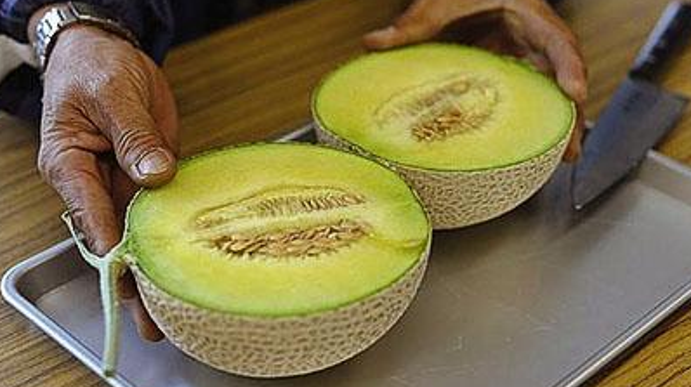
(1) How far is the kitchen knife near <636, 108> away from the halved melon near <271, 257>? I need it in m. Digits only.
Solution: 0.350
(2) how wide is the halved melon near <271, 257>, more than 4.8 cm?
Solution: yes
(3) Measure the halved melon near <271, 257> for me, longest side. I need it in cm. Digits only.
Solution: 16.2
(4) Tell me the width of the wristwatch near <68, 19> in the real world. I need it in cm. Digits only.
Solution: 4.5
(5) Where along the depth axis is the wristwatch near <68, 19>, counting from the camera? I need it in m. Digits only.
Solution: 1.120
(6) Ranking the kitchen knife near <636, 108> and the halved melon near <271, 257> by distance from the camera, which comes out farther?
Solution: kitchen knife
